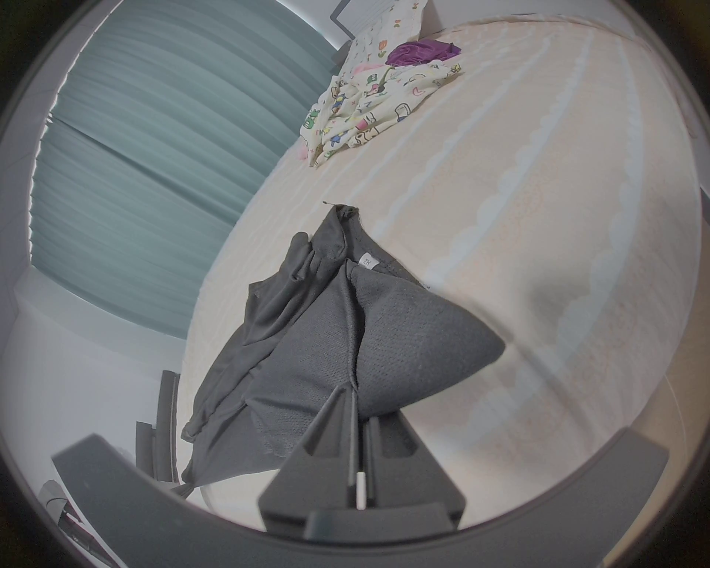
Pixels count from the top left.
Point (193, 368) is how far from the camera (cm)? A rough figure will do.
Roughly 52 centimetres.

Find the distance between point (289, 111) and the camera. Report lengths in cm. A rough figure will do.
Roughly 109 centimetres.

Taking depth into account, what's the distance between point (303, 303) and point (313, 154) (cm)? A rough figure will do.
Roughly 33 centimetres.

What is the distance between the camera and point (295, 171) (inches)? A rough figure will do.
Roughly 20 inches.

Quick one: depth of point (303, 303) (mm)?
Roughly 166 millimetres.

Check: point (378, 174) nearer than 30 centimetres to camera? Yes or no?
Yes.

